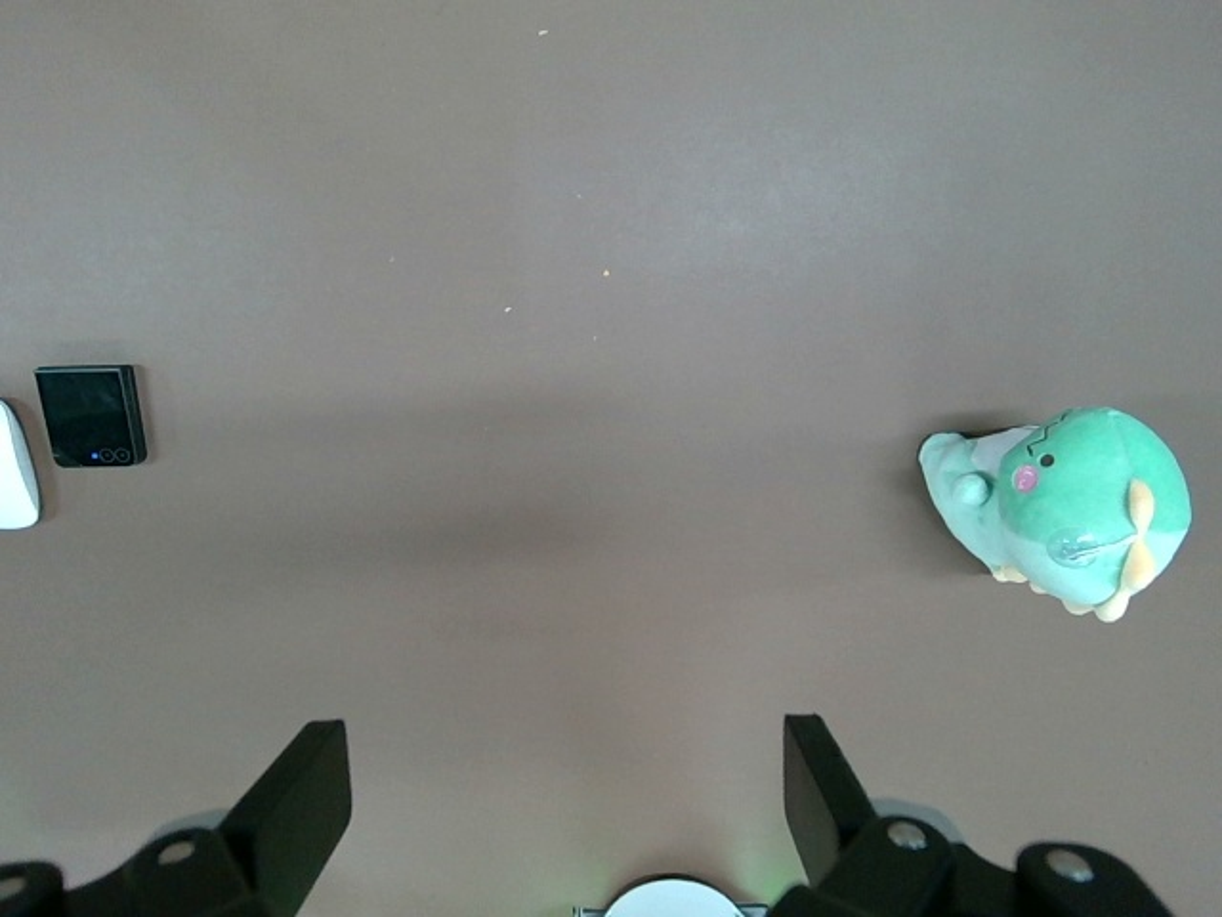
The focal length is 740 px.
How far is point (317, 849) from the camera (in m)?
0.13
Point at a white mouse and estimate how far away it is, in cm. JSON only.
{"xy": [20, 486], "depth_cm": 62.0}
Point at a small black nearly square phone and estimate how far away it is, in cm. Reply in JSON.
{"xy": [90, 405], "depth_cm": 60.3}
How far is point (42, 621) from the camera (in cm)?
67.1
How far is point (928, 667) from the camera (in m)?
0.65
